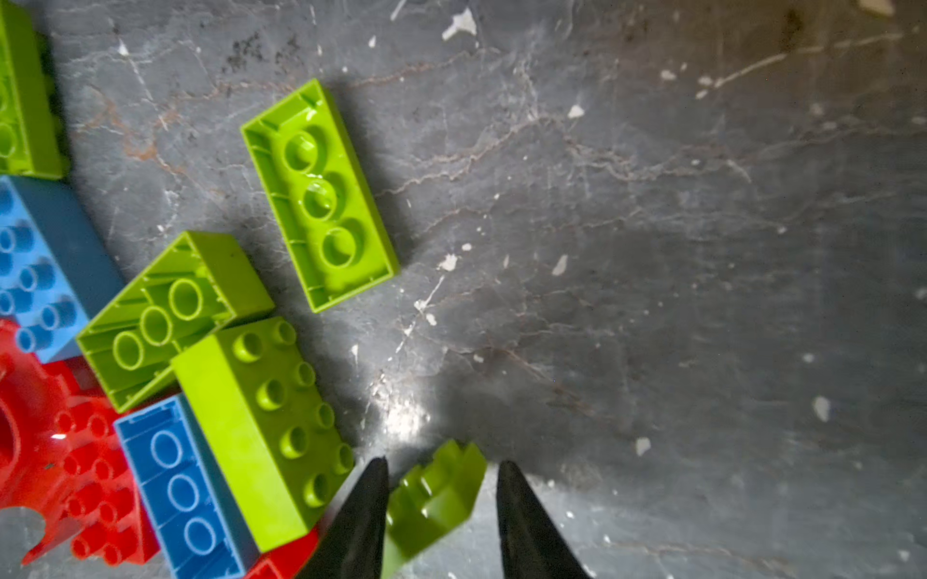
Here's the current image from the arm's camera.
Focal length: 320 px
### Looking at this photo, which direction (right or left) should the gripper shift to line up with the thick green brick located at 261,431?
left

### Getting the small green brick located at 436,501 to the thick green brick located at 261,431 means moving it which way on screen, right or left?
left

